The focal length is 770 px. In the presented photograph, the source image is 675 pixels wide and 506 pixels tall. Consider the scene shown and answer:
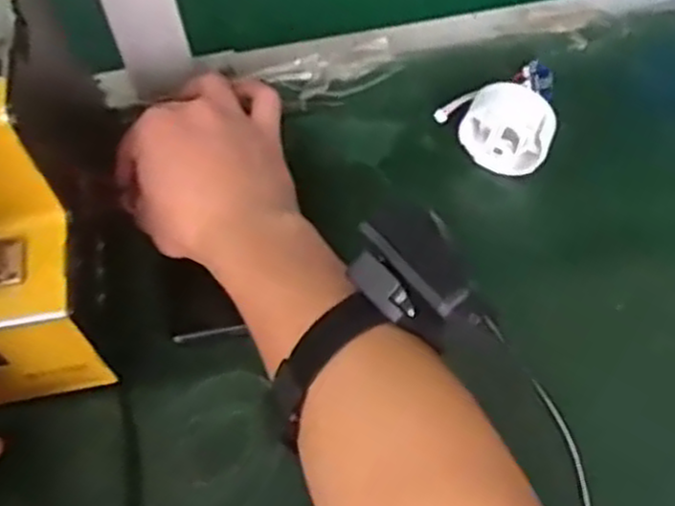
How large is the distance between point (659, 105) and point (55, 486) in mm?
438

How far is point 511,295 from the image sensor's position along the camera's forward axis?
0.501m

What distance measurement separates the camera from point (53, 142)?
15.41 inches

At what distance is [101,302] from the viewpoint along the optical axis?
0.409 m

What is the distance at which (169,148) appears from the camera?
40.7 cm

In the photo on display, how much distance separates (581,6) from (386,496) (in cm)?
42.4

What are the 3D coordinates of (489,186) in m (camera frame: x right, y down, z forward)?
(0.105, -0.044, 0.508)

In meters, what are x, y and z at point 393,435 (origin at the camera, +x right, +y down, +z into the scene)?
(0.022, 0.066, 0.273)

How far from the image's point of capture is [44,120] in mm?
389

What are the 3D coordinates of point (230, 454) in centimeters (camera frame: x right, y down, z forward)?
(-5.1, 10.4, 39.7)

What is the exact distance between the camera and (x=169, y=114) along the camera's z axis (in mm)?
423

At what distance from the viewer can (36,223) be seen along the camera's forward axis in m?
0.385

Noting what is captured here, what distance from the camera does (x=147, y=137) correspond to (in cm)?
42.1

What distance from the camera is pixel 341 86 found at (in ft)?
1.723
